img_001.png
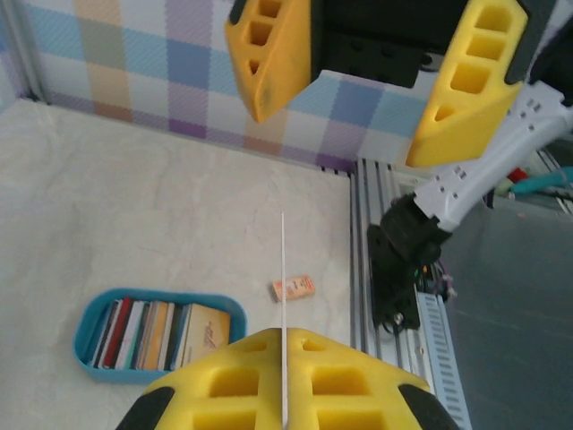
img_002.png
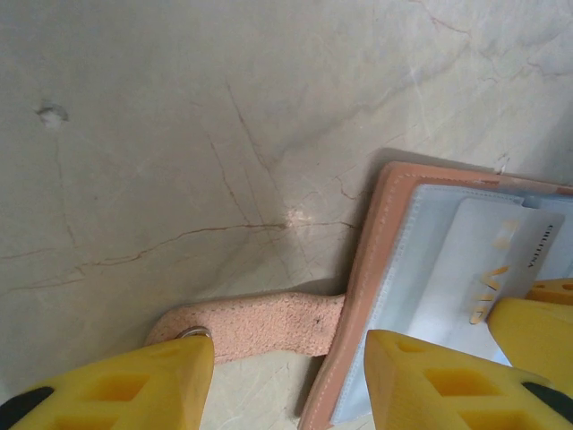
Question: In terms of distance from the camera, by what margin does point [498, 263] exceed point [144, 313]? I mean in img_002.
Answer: 0.053 meters

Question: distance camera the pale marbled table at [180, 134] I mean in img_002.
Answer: 0.070 meters

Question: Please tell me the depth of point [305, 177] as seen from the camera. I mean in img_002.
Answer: 0.088 meters

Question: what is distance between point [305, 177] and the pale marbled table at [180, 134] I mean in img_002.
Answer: 0.033 meters

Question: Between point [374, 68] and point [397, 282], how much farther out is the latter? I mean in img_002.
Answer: 0.027 meters

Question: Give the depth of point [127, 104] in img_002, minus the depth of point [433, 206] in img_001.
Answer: -0.396 meters

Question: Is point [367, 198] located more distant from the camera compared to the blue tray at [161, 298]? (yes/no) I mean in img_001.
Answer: Yes

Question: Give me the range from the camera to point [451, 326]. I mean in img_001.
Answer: 0.534 meters

